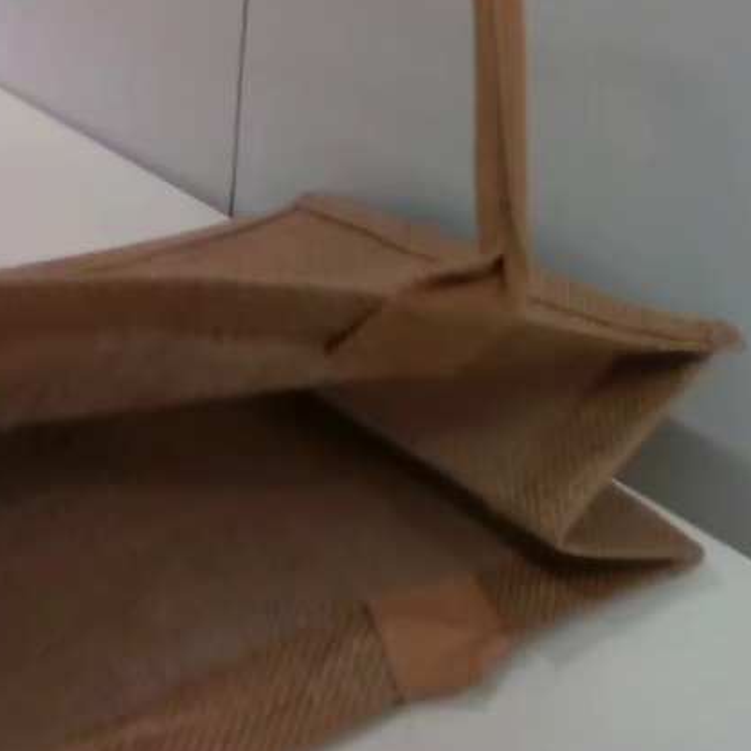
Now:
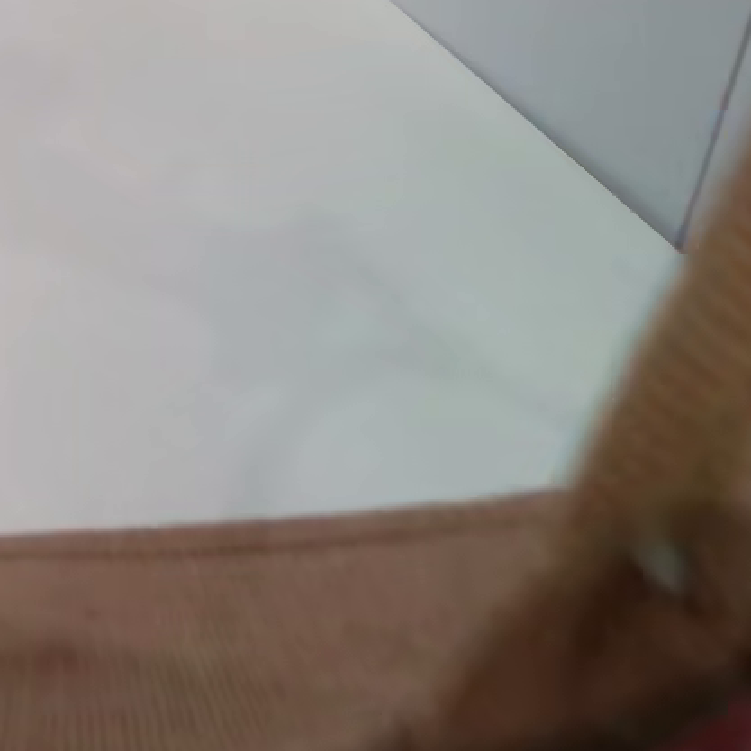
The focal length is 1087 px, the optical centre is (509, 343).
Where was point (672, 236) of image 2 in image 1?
[226, 221]
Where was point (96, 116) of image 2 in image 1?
out of view
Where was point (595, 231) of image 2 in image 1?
[145, 220]
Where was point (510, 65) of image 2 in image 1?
[48, 89]
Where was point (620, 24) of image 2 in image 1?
[140, 27]
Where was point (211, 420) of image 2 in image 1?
out of view
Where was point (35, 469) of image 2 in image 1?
out of view
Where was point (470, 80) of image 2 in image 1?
[10, 109]
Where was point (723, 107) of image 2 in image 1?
[244, 87]
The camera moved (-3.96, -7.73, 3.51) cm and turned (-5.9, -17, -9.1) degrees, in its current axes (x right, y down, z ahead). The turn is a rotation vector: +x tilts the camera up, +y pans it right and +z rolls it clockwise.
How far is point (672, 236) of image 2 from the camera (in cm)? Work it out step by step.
In image 1: (226, 221)
Lens distortion: small
Corrected for the turn = (226, 221) rotated by (5.9, 17, 9.1) degrees = (583, 93)
Parallax in y = 93 − 236 = -143 px
Pixels from centre = 93 − 343 = -250 px
Depth = (focal length × move down − pixels from centre × move ahead) / parallax = (1087 × (-7.73) − (-250) × 3.51) / (-143) = (-8402.51 − (-877.5)) / (-143) = -7525.01 / (-143) = 52.6 cm
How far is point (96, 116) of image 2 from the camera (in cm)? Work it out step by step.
In image 1: out of view, so can't triangulate
Estimated depth ≈ 52.4 cm
